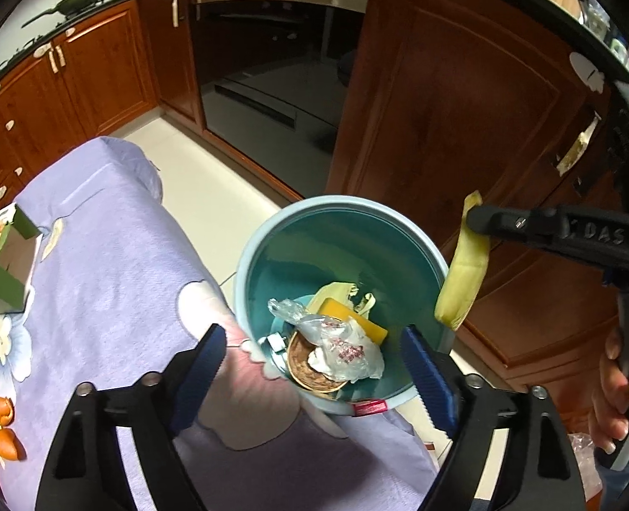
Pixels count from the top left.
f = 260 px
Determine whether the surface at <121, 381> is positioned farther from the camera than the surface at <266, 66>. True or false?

false

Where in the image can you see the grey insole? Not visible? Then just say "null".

null

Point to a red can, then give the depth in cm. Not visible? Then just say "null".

null

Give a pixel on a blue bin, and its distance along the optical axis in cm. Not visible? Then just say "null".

<251, 257>, 24.1 cm

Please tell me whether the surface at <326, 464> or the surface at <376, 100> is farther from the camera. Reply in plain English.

It would be the surface at <376, 100>.

